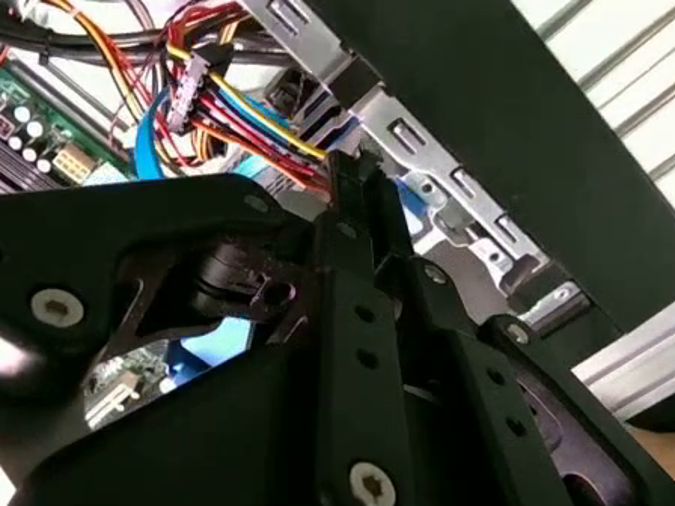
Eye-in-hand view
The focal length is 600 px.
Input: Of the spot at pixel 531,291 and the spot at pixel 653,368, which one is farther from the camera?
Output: the spot at pixel 653,368
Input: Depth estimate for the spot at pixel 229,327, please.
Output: 8.5 in
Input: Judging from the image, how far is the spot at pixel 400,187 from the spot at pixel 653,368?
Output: 14.1 in
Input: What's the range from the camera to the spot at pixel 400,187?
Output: 7.4 in
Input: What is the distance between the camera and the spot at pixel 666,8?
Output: 12.6 in
